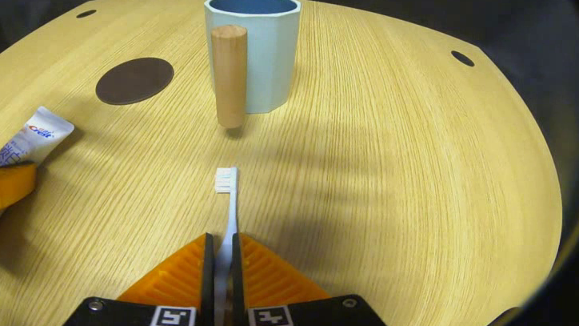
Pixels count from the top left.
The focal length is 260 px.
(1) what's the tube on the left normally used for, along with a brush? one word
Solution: toothbrushing
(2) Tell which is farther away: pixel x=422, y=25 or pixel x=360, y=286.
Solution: Pixel x=422, y=25.
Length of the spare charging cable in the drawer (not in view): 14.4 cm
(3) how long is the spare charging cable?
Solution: The spare charging cable is 14.4 cm long.
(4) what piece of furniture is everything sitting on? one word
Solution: table
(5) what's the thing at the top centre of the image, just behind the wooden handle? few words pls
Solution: light blue mug
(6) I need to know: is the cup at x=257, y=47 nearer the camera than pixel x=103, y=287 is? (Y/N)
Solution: N.
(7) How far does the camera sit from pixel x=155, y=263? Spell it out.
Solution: Thirteen centimetres.
